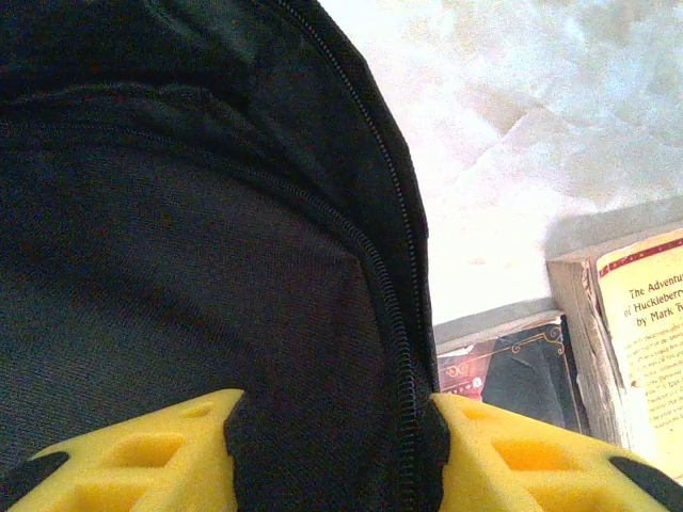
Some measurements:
Tell me the gap between the fingertips and the book at (x=617, y=288).
Options: 19.7 centimeters | 38.9 centimeters | 10.0 centimeters
Answer: 19.7 centimeters
Tell me the gap between the fingertips and the zip at (x=403, y=365).
Options: 2.7 centimeters | 5.2 centimeters
Answer: 2.7 centimeters
